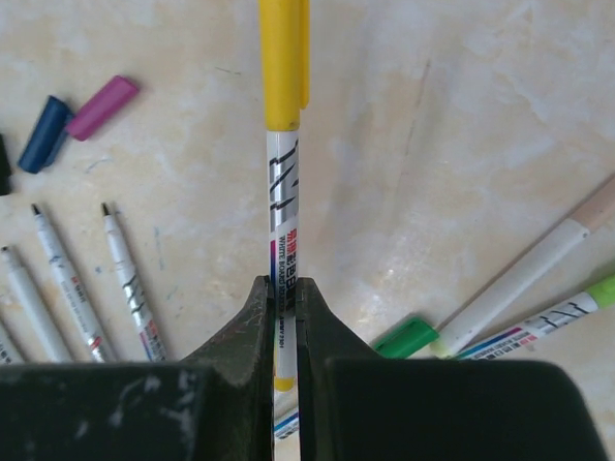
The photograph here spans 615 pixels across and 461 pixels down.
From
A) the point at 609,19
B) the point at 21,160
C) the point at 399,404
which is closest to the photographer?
the point at 399,404

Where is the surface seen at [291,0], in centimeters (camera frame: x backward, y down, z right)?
(-10.9, -6.2, -0.4)

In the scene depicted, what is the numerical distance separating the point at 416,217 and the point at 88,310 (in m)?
0.185

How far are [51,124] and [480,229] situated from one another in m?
0.225

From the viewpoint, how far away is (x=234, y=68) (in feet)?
0.660

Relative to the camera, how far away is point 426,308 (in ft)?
0.695

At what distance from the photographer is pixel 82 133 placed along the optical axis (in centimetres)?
20.5

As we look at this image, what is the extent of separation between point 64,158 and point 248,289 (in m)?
0.123

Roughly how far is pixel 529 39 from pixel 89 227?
24.3cm

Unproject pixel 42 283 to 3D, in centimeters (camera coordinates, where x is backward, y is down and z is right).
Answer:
(-22.9, 3.1, -15.2)

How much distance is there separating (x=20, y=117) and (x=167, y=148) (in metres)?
0.085

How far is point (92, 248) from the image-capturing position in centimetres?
22.3

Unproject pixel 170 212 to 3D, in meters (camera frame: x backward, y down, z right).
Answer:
(-0.216, -0.010, -0.074)

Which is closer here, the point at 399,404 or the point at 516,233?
the point at 399,404

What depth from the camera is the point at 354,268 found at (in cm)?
21.2

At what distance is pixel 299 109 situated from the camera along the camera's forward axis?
0.122m

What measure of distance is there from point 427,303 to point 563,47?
0.137 m

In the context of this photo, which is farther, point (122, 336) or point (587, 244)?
point (122, 336)

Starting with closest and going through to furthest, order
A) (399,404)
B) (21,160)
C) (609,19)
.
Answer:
(399,404), (609,19), (21,160)

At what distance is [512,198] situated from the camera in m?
0.200

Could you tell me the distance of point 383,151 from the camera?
0.661ft

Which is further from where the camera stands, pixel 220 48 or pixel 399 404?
pixel 220 48

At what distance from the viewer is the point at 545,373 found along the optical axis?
3.5 centimetres
